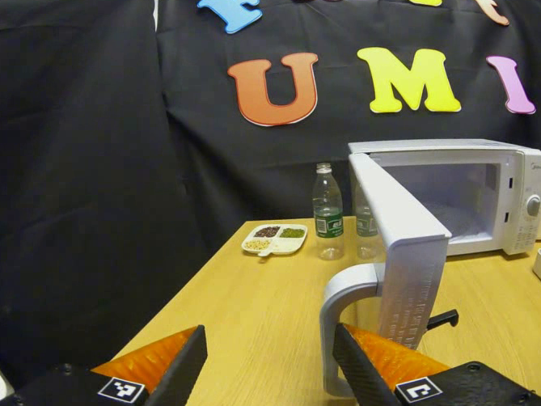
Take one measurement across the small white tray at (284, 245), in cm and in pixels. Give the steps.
Real span ~ 15.1 cm
Opposite edges: (244, 238), (305, 238)
Span in the image = 305 - 244 = 61 px
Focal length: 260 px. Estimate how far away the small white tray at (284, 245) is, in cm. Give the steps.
Distance from the camera = focal length * real span / span in the image = 260 * 15.1 / 61 = 64.4 cm
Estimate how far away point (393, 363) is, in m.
0.092
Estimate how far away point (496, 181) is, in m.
0.338
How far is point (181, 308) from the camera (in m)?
0.393
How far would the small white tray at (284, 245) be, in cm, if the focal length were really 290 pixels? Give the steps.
Distance from the camera = focal length * real span / span in the image = 290 * 15.1 / 61 = 71.8 cm
